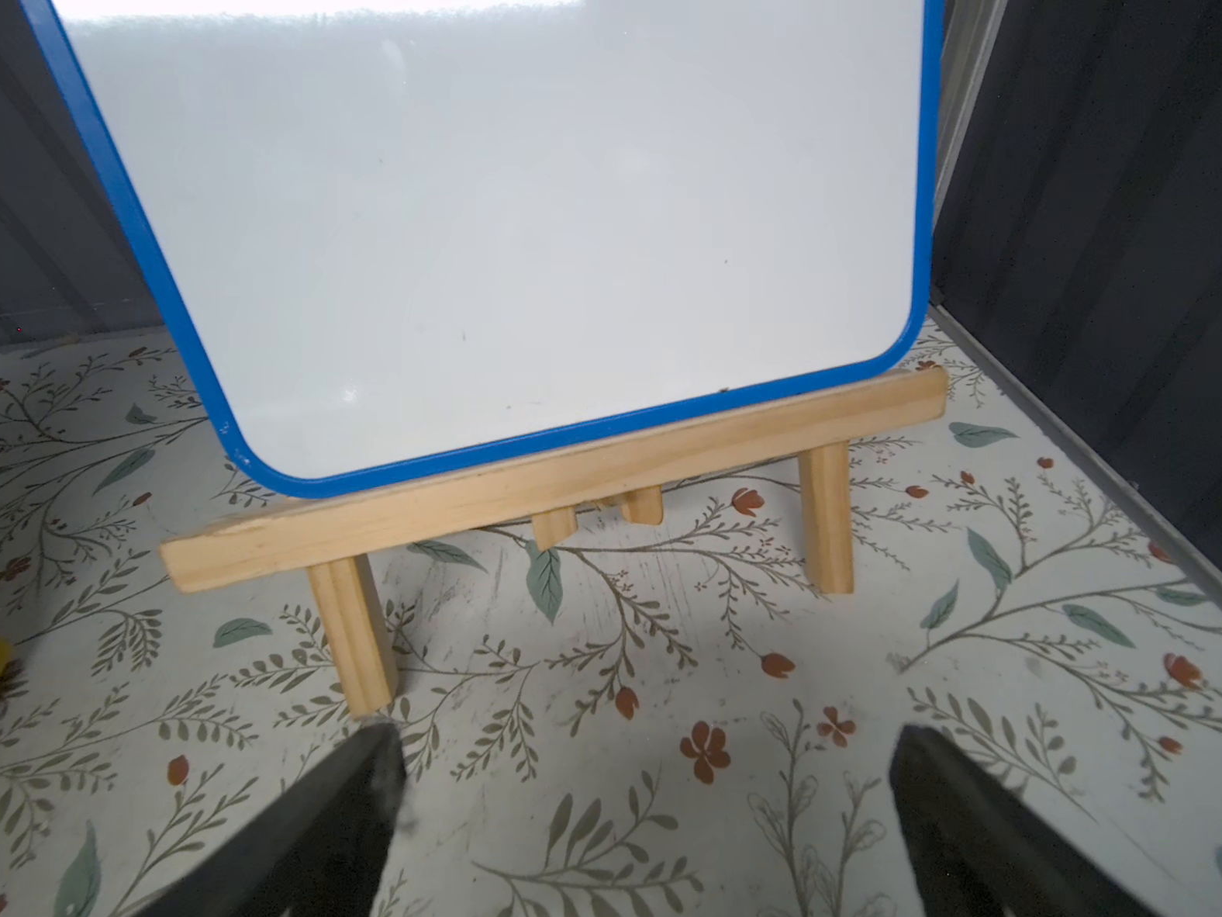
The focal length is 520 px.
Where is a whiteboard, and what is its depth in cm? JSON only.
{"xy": [496, 227], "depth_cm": 13.1}
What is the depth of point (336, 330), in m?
0.14
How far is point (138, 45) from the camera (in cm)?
10.7
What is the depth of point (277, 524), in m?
0.14
